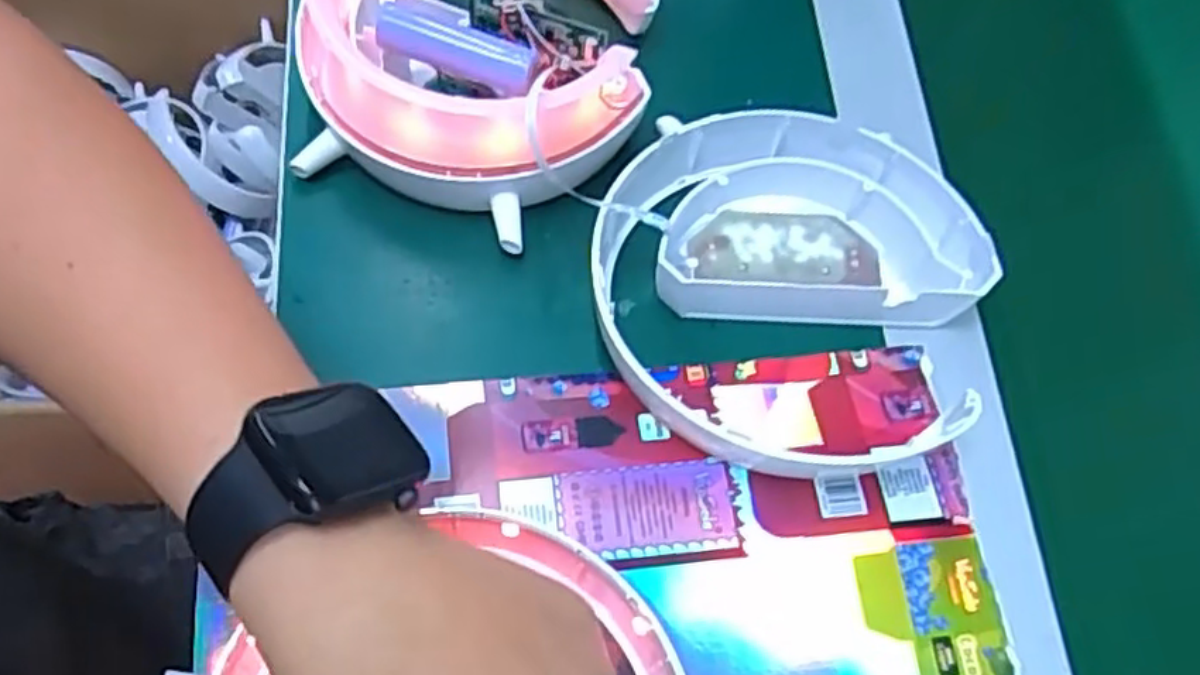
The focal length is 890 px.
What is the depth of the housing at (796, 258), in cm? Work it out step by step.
Edge pixels: (590, 274), (1002, 274)
Actual size ≈ 16.3 cm
Size in the image = 1002 − 590 = 412 px
Distance from the camera = focal length × actual size / size in the image = 890 × 16.3 / 412 = 35.2 cm
